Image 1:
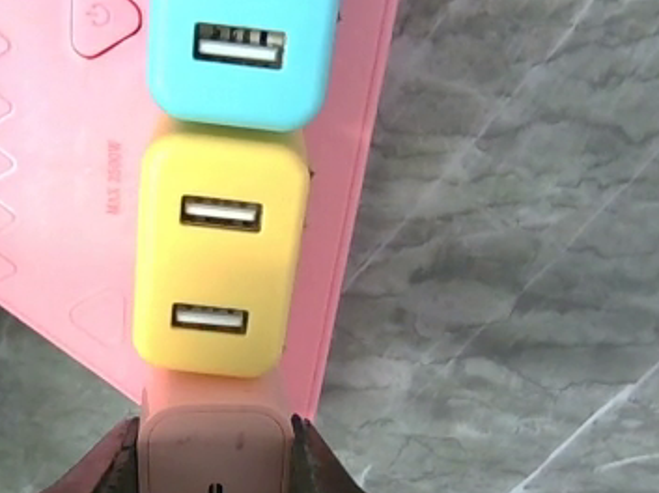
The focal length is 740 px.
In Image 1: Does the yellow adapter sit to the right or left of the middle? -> left
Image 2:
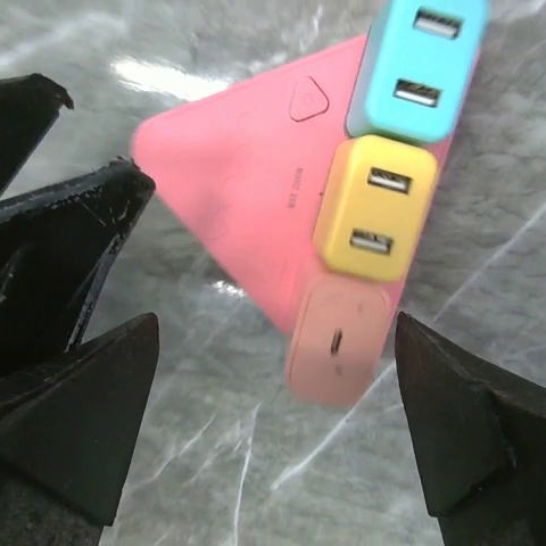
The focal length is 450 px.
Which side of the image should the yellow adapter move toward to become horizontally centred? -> left
